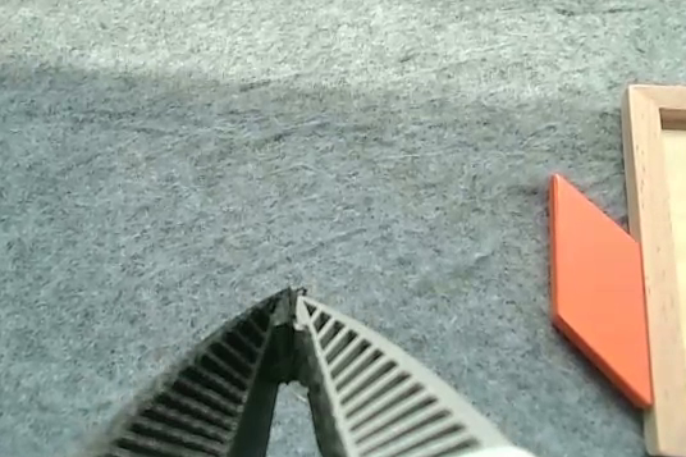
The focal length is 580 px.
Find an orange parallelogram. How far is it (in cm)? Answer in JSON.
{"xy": [597, 286], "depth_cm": 17.4}
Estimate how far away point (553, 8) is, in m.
0.226
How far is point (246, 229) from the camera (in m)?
0.202
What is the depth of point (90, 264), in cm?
20.3
